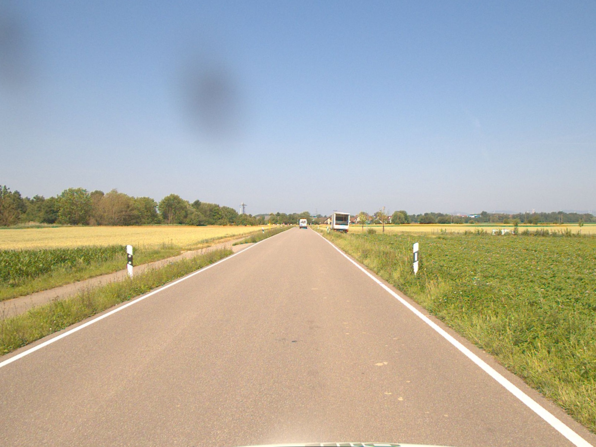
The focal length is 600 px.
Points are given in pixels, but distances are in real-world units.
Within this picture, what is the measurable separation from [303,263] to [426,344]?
14818 mm

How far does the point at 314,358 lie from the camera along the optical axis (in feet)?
22.1

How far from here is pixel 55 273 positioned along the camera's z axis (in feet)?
70.6

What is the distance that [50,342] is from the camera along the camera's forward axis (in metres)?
8.35

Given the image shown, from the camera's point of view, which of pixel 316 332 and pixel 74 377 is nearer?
pixel 74 377

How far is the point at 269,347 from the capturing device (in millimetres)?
7341

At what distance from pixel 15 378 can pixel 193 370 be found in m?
1.85

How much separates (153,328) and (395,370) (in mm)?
4275

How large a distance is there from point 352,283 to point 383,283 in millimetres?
843

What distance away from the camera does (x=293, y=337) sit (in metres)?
7.98

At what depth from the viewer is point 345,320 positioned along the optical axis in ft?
31.0

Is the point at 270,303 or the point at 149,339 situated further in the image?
the point at 270,303

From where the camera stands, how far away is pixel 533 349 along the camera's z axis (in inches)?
259

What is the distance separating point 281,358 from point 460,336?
9.16 feet

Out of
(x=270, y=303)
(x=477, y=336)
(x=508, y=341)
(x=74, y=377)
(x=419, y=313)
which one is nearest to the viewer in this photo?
(x=74, y=377)

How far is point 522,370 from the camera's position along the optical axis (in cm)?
627

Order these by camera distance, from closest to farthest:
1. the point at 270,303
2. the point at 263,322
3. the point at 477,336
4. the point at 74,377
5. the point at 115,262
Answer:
the point at 74,377 < the point at 477,336 < the point at 263,322 < the point at 270,303 < the point at 115,262

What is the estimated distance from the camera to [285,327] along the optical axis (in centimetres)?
884

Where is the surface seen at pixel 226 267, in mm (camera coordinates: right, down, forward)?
(-2581, 1513, 21824)

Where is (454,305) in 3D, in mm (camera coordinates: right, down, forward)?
(2593, 1299, 9870)

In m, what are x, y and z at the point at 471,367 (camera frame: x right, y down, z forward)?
(1.90, 1.51, 6.53)

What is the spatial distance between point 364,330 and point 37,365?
4231mm

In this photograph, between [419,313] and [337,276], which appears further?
[337,276]
